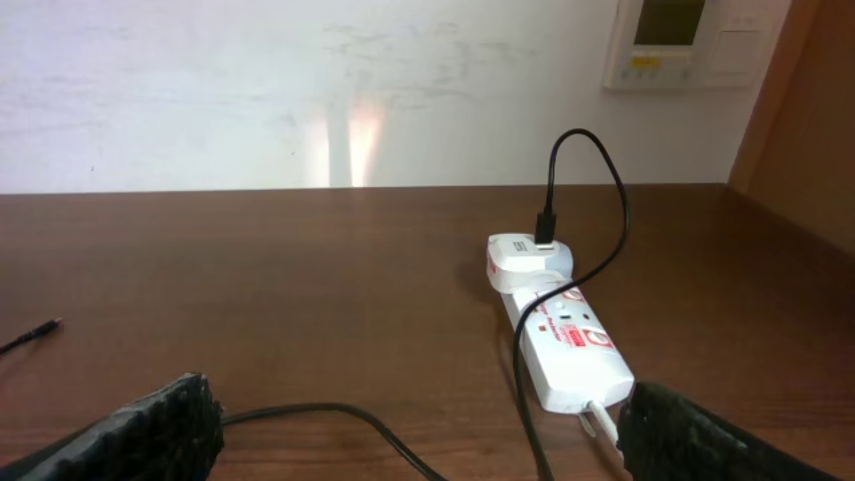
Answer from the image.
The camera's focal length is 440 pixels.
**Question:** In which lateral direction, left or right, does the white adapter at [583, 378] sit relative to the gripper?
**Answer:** right

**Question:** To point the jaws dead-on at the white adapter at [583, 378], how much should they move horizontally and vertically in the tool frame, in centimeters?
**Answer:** right: 10.6; down: 13.5

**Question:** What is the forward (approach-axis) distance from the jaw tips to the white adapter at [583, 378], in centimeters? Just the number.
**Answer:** 15.4

